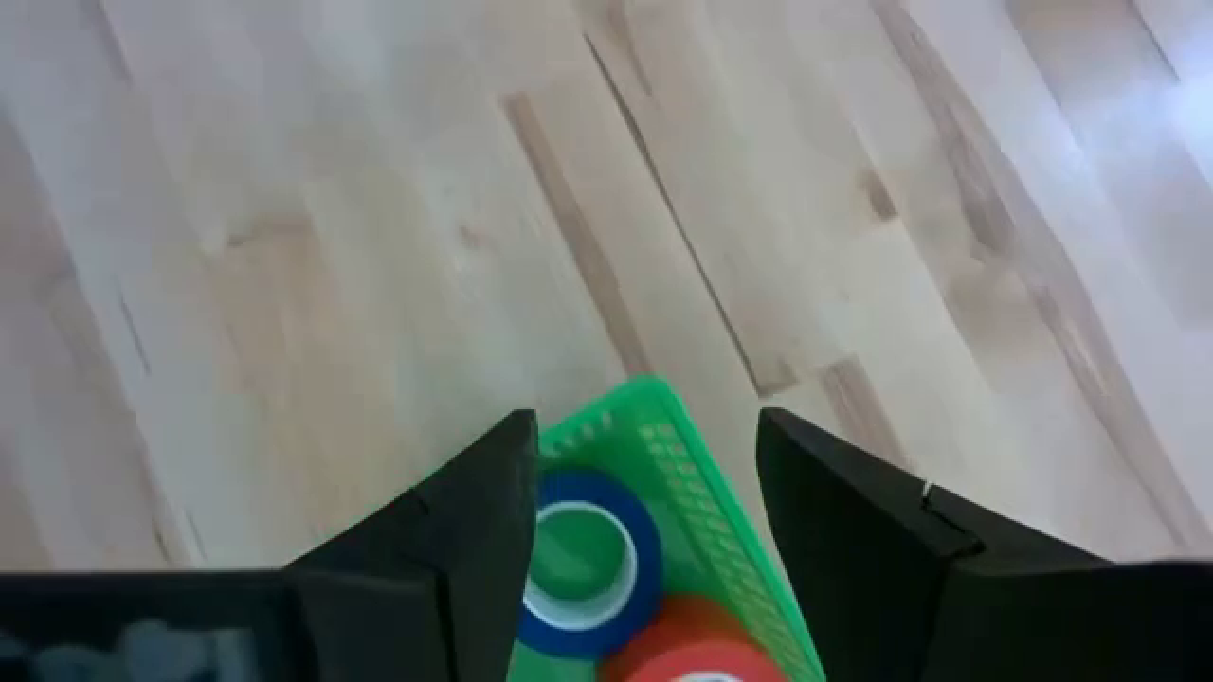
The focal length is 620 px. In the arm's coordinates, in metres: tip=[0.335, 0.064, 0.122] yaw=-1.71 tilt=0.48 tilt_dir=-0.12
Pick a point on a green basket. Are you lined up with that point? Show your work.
Green basket: pixel (630, 436)
Going straight down, the gripper lands at: (635, 427)
Gap right in the image ≈ -0.002 m
Gap up in the image ≈ -0.003 m
Image right, in the arm's axes = (cos(yaw), sin(yaw)) = (cos(-1.71), sin(-1.71)) = (-0.139, -0.990)
Image up, in the arm's axes = (-sin(yaw), cos(yaw)) = (0.990, -0.139)
Move = gap right × image right + gap up × image up = -0.002 × (-0.139, -0.990) + (-0.003) × (0.990, -0.139) = (-0.003, 0.002) m
Goal = tip + move = (0.335, 0.064) + (-0.003, 0.002) = (0.332, 0.066) m
Distance to move = √((-0.003)² + 0.002²) = 0.004 m
Lined up (within 0.02 m)? 0.004 < 0.02, so yes
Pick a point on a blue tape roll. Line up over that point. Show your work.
Blue tape roll: pixel (571, 628)
Going straight down, the gripper lands at: (635, 427)
Gap right in the image ≈ -0.023 m
Gap up in the image ≈ -0.068 m
Image right, in the arm's axes = (cos(yaw), sin(yaw)) = (cos(-1.71), sin(-1.71)) = (-0.139, -0.990)
Image up, in the arm's axes = (-sin(yaw), cos(yaw)) = (0.990, -0.139)
Move = gap right × image right + gap up × image up = -0.023 × (-0.139, -0.990) + (-0.068) × (0.990, -0.139) = (-0.064, 0.032) m
Goal = tip + move = (0.335, 0.064) + (-0.064, 0.032) = (0.271, 0.096) m
Distance to move = √((-0.064)² + 0.032²) = 0.072 m
Lined up before moving (within 0.02 m)? 0.072 ≥ 0.02, so no
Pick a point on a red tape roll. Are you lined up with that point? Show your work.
Red tape roll: pixel (696, 643)
Going straight down, the gripper lands at: (635, 427)
Gap right in the image ≈ 0.018 m
Gap up in the image ≈ -0.066 m
Image right, in the arm's axes = (cos(yaw), sin(yaw)) = (cos(-1.71), sin(-1.71)) = (-0.139, -0.990)
Image up, in the arm's axes = (-sin(yaw), cos(yaw)) = (0.990, -0.139)
Move = gap right × image right + gap up × image up = 0.018 × (-0.139, -0.990) + (-0.066) × (0.990, -0.139) = (-0.068, -0.009) m
Goal = tip + move = (0.335, 0.064) + (-0.068, -0.009) = (0.267, 0.055) m
Distance to move = √((-0.068)² + (-0.009)²) = 0.069 m
Lined up (within 0.02 m)? 0.069 ≥ 0.02, so no
